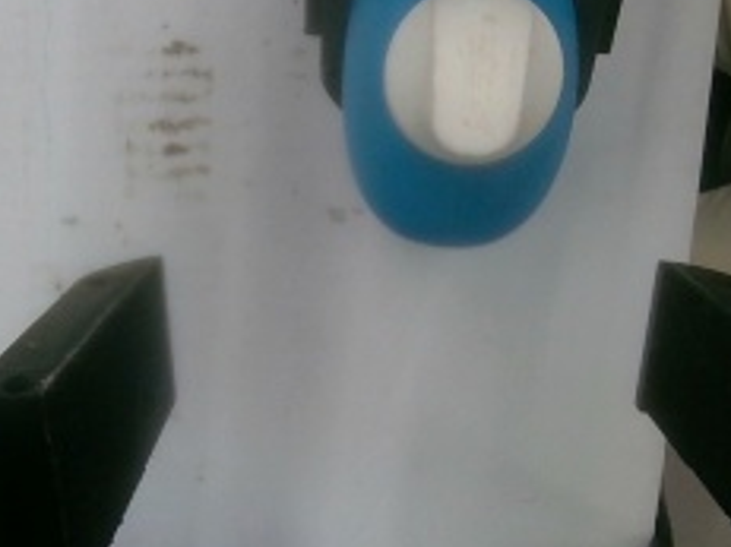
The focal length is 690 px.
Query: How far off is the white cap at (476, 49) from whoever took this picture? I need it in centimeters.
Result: roughly 12.0 centimeters
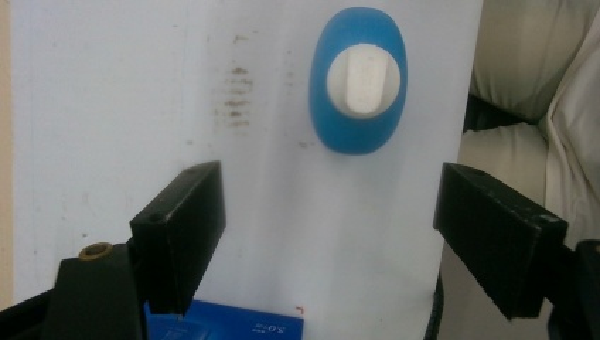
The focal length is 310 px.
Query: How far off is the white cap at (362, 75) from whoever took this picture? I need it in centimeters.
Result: roughly 13.0 centimeters
